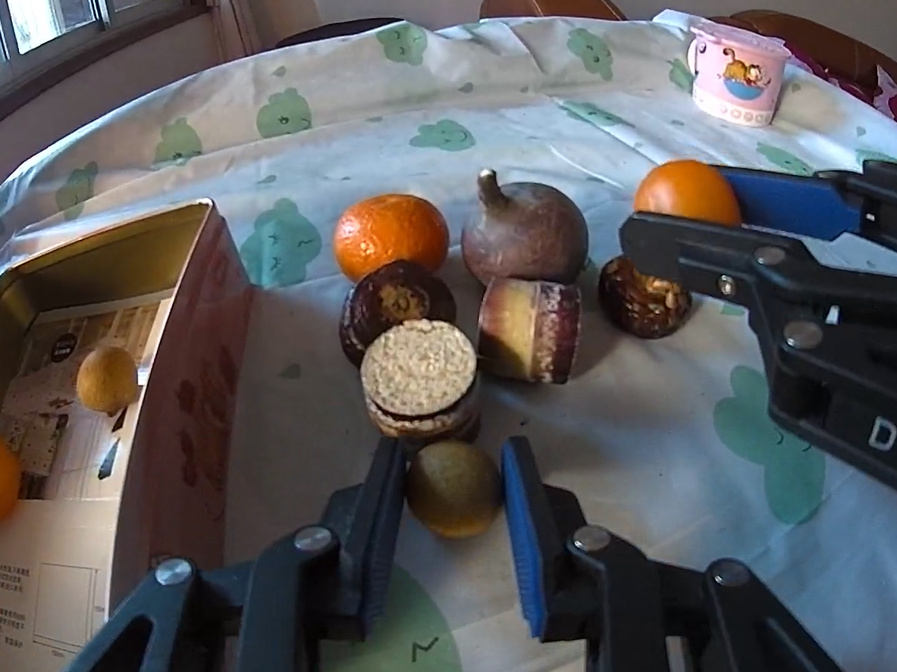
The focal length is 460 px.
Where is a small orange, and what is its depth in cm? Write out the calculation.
Pixel: (379, 231)
Edge pixels: (333, 242), (446, 227)
Apparent span = sqrt((446 - 333)**2 + (242 - 227)**2) = 114 px
Physical span ~ 4.5 cm
Distance from the camera = focal length * physical span / apparent span = 460 * 4.5 / 114 = 18.2 cm
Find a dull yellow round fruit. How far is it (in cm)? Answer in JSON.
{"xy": [455, 487], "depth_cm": 10.7}
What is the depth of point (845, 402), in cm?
4.9
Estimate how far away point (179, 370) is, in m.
0.118
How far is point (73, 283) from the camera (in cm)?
18.0
